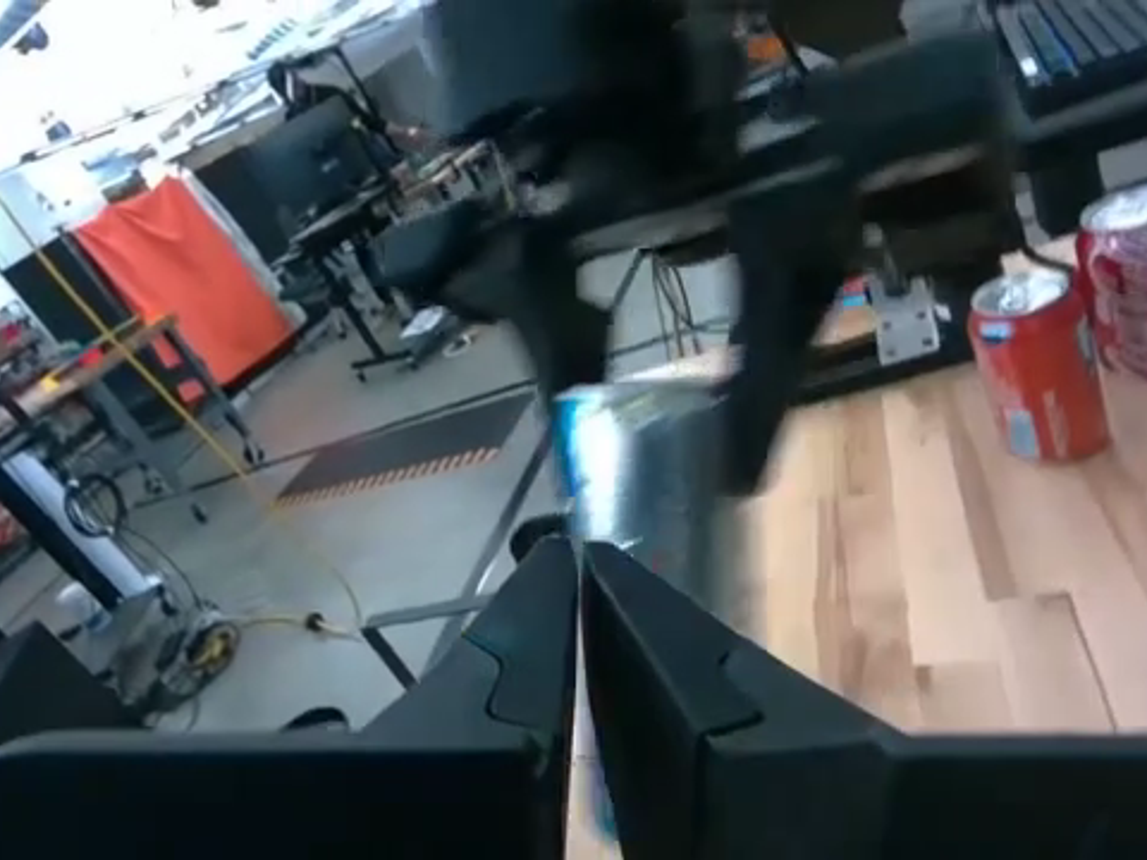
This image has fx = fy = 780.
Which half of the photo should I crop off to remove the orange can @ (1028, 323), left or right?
right
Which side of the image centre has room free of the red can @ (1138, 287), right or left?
left
